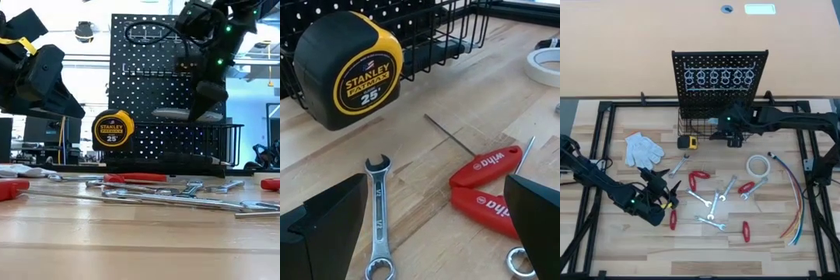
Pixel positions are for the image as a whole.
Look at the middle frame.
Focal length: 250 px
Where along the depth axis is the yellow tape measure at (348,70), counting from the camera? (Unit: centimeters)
17.9 centimeters

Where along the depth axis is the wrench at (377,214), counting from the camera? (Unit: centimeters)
21.3 centimeters

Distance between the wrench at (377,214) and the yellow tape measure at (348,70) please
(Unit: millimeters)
118 millimeters

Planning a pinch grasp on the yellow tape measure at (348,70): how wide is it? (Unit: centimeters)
8.6 centimeters

